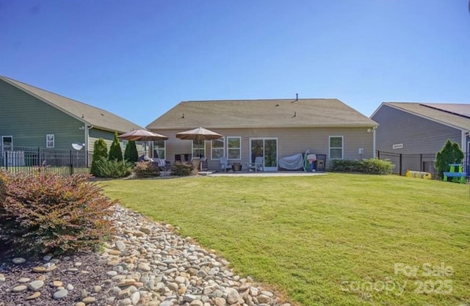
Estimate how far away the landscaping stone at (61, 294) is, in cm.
229.7
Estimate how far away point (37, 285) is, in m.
2.425
